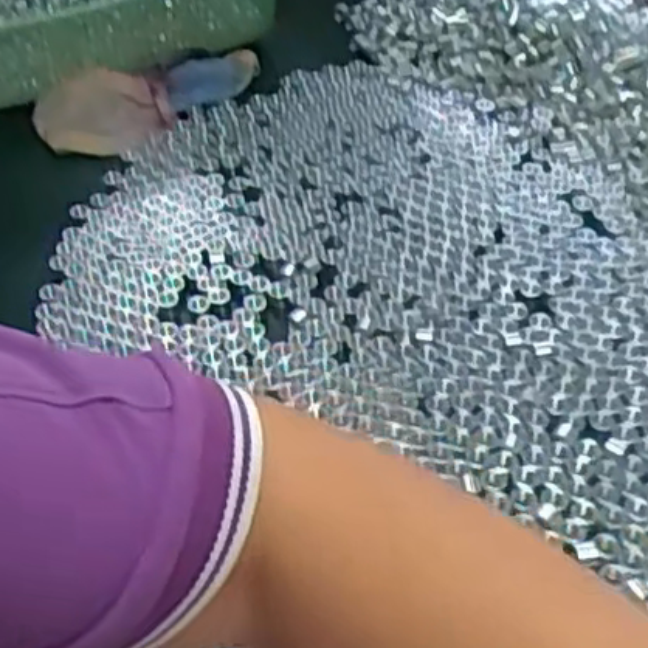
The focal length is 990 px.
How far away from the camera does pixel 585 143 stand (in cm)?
64.2

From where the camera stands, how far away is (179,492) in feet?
0.896

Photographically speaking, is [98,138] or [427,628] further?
[98,138]

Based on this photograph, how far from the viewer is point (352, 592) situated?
0.948ft

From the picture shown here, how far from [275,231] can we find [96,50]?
0.724ft

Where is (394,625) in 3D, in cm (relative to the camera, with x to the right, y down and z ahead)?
(2.0, 8.6, 28.8)

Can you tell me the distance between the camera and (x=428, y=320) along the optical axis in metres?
0.528

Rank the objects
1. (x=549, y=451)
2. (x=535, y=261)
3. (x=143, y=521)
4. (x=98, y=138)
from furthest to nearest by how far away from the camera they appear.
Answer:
(x=98, y=138) > (x=535, y=261) > (x=549, y=451) > (x=143, y=521)

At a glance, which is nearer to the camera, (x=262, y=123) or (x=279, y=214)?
(x=279, y=214)

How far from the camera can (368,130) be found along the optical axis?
0.673m

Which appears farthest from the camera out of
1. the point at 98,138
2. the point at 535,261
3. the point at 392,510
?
the point at 98,138

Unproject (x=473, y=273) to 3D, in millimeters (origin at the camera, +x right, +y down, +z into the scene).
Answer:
(84, -28, 558)

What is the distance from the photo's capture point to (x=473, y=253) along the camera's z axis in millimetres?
571

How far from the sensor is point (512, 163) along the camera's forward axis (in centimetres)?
63.5

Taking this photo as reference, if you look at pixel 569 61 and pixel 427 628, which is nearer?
pixel 427 628

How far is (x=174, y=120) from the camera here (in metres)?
0.691

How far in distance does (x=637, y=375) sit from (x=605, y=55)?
0.890ft

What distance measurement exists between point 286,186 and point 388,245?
88 mm

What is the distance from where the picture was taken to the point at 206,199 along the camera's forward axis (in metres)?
0.621

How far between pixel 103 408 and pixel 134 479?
0.021m

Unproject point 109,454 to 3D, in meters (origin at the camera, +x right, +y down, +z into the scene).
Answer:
(-0.058, 0.035, 0.265)

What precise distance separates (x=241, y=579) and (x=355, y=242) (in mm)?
315

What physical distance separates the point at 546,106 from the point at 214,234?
25.1cm
